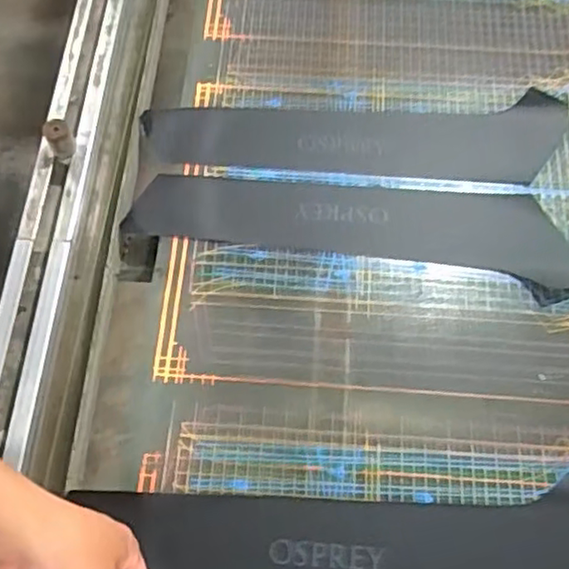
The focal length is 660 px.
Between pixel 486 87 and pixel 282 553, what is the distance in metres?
0.527

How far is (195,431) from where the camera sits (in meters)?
0.565

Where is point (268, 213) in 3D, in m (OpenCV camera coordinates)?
(-0.016, -0.071, 0.657)

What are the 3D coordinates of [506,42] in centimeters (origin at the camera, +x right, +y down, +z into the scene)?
(25.6, -27.9, 76.7)

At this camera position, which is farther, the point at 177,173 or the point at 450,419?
the point at 177,173

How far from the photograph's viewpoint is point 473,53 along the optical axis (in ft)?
2.480

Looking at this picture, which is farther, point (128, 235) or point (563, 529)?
point (128, 235)

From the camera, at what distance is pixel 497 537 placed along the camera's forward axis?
0.534 metres

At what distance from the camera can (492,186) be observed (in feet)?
2.217

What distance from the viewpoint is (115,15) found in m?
0.731

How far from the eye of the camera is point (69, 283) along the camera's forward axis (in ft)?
2.024

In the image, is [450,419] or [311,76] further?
[311,76]

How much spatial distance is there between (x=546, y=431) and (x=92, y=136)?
511 mm

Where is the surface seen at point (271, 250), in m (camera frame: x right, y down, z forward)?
(-0.013, -0.033, 0.637)

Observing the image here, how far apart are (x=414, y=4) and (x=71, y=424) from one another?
609 mm

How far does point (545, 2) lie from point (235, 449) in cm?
63.9

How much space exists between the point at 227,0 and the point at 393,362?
474mm

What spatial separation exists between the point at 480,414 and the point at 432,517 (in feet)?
0.321

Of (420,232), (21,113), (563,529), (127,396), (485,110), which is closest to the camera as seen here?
(563,529)

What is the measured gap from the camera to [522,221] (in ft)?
2.165

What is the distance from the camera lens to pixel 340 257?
637 millimetres

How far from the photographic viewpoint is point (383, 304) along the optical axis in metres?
0.618

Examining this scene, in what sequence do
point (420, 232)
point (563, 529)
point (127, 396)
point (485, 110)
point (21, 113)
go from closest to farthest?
point (563, 529) < point (420, 232) < point (485, 110) < point (127, 396) < point (21, 113)
